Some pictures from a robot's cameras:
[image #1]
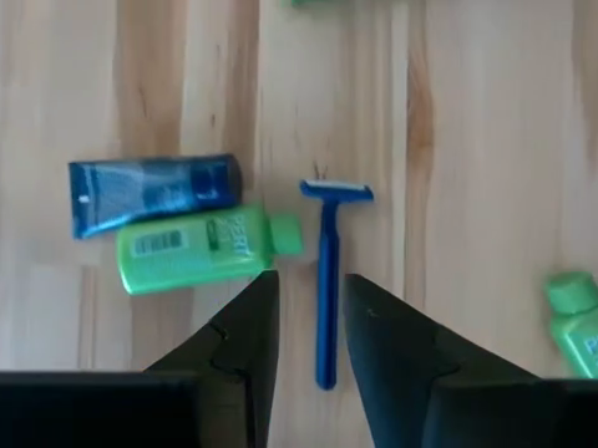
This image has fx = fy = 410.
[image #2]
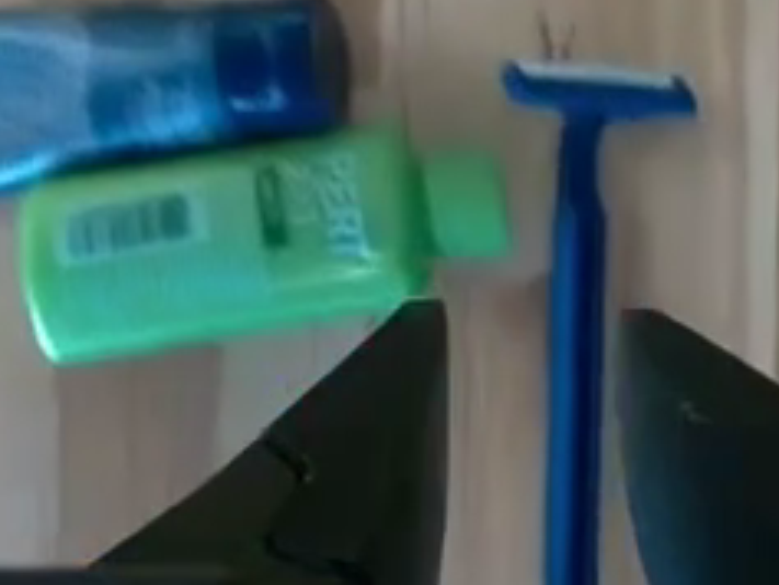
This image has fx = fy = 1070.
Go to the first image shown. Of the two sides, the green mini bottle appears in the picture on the left.
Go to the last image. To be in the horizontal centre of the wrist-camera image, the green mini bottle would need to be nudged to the right.
